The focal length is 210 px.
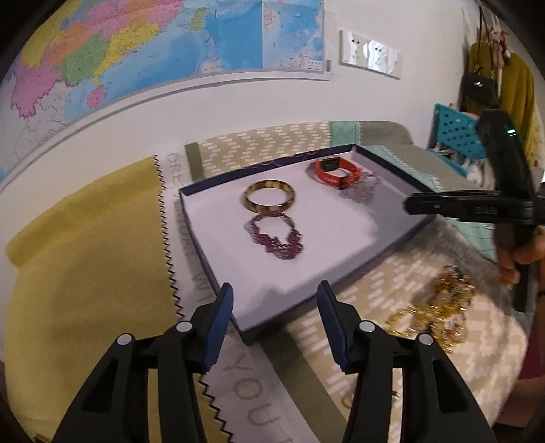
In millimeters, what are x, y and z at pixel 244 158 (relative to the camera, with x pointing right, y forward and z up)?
(-51, 347, 135)

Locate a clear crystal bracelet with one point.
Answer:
[360, 190]

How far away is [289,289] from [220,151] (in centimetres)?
25.9

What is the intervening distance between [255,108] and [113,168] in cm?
26.8

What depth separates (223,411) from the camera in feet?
0.32

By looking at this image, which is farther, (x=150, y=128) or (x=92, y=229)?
(x=150, y=128)

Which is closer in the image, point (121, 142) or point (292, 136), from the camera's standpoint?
point (121, 142)

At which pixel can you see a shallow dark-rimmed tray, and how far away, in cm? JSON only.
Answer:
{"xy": [238, 278], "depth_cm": 17.5}

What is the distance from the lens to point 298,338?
0.14m

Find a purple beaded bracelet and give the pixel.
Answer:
[277,234]

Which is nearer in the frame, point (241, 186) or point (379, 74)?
point (241, 186)

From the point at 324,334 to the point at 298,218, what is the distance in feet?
0.42

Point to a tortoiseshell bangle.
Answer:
[268,198]

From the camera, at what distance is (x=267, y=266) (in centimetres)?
18.3

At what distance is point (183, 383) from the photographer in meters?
0.05

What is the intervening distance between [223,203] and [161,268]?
10.7cm

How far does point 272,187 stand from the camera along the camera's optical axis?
26.6 cm

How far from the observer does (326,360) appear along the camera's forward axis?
12.5cm

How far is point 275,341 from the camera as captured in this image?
0.449 ft

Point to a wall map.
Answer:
(136, 51)

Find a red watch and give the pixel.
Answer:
(336, 171)

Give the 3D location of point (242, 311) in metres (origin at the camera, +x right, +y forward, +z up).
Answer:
(-0.024, 0.153, -0.059)

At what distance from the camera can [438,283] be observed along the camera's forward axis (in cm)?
16.1
